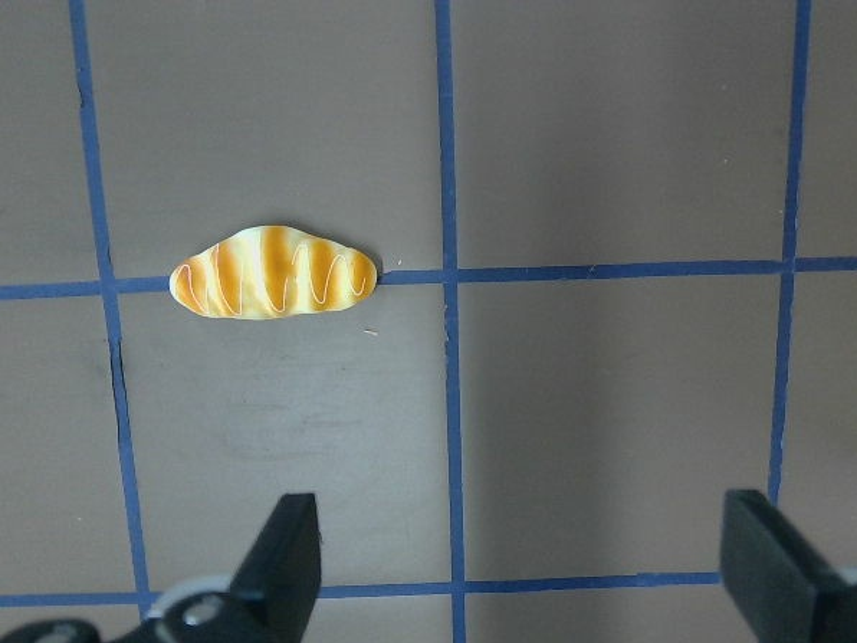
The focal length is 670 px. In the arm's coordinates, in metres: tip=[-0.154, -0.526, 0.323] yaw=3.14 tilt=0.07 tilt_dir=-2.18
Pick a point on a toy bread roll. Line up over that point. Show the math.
Toy bread roll: at (272, 275)
Spot straight below the gripper: (480, 330)
Gap right in the picture ≈ -0.138 m
Gap up in the picture ≈ 0.042 m
Picture right, in the arm's axes = (cos(yaw), sin(yaw)) = (cos(3.14), sin(3.14)) = (-1.000, 0.002)
Picture up, in the arm's axes = (-sin(yaw), cos(yaw)) = (-0.002, -1.000)
Move = gap right · picture right + gap up · picture up = -0.138 · (-1.000, 0.002) + 0.042 · (-0.002, -1.000) = (0.138, -0.042) m
New position = tip + move = (-0.154, -0.526) + (0.138, -0.042) = (-0.016, -0.568) m
Length of the move = √(0.138² + (-0.042)²) = 0.144 m
Lined up already (within 0.02 m)? 0.144 ≥ 0.02, so no
